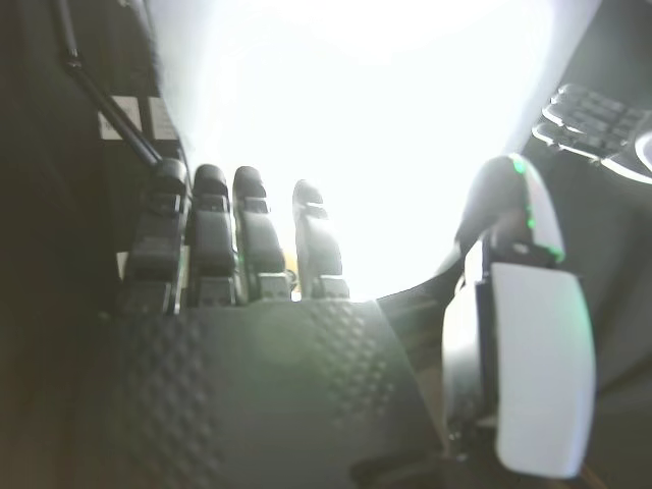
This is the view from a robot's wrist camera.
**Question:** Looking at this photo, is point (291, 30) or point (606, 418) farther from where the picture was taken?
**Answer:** Point (606, 418) sits farther back.

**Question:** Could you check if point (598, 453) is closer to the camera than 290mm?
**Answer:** No

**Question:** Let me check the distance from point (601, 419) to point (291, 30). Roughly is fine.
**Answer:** I get 798mm.

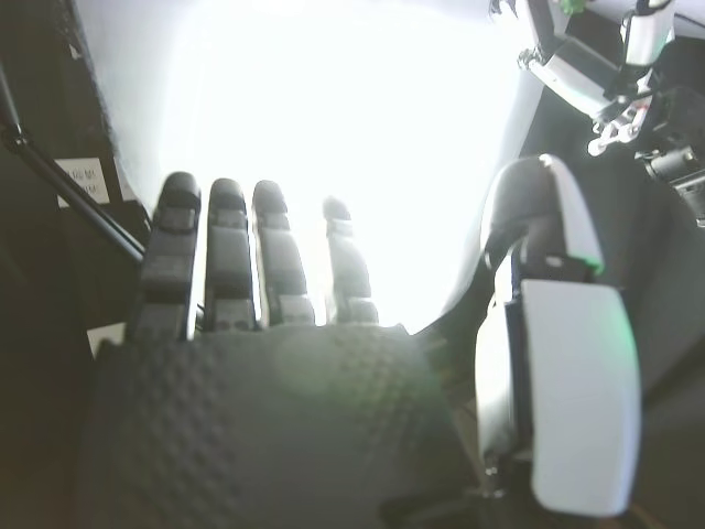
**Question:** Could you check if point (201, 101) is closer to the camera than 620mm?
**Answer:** Yes

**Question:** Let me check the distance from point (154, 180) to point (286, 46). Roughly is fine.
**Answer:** I get 178mm.

